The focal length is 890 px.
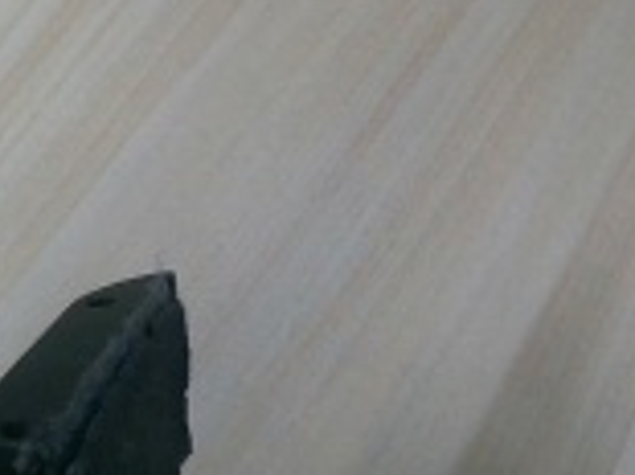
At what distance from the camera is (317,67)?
177 mm

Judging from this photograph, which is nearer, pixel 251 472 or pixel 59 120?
pixel 251 472

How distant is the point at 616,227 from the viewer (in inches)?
6.27

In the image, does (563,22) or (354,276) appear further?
(563,22)

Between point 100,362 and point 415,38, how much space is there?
11.7 cm

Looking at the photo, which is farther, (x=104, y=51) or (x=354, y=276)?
(x=104, y=51)

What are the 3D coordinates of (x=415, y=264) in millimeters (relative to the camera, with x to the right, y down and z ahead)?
(18, 5, 158)

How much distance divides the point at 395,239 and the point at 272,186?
2.5 cm

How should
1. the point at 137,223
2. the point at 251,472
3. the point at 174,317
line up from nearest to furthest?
the point at 174,317 < the point at 251,472 < the point at 137,223

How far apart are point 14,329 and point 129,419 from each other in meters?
0.081

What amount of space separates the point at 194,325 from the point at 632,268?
7.8cm

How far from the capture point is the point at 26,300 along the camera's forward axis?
0.521 ft

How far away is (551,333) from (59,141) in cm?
9.8

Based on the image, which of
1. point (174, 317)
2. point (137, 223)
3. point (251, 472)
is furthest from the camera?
point (137, 223)

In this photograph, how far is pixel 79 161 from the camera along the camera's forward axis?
17.0cm

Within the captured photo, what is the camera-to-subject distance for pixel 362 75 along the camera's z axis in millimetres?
176

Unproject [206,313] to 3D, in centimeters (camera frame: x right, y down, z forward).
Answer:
(-1.9, 1.3, 15.6)

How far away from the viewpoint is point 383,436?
0.476ft

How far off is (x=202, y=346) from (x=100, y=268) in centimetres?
2.4

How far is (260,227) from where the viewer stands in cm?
16.3

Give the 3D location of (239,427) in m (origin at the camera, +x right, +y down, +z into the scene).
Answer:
(-0.013, 0.032, 0.147)

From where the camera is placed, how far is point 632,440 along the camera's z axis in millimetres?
143

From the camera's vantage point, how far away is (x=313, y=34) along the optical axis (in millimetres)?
180
